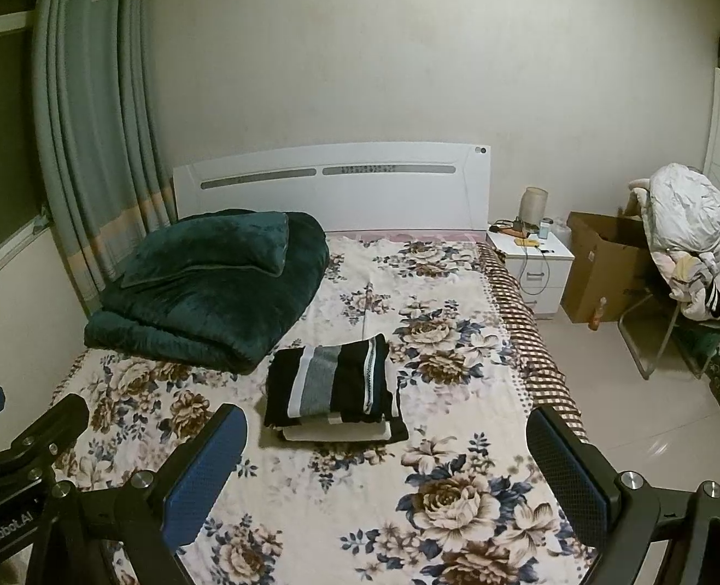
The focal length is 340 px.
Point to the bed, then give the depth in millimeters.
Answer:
(333,540), 553 millimeters

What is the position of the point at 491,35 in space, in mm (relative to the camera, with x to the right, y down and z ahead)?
(638, -1344, 1248)

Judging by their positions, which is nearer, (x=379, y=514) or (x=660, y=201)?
(x=379, y=514)

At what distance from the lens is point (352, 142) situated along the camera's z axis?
1.634 metres

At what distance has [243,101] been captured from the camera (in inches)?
60.43

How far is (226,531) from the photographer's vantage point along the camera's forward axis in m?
0.560

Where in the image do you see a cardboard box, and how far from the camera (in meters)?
(599, 267), 1.501 meters

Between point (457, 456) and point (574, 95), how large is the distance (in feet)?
6.242

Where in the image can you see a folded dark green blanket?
(208, 288)

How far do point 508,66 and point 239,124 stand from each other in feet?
4.847

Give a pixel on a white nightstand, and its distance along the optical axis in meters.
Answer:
(533, 261), 1.555 meters

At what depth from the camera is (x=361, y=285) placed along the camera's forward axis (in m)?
1.341

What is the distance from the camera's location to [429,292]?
127.8cm

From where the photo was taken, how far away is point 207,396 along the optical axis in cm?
88.9

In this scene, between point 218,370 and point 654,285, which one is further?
point 654,285

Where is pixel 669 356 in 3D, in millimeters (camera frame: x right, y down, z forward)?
(1916, 376, 1378)

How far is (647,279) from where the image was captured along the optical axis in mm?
1446

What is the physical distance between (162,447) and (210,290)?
0.535 meters

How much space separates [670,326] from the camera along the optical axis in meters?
1.135

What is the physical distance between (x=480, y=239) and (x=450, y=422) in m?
1.136

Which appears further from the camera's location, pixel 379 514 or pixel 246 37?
pixel 246 37
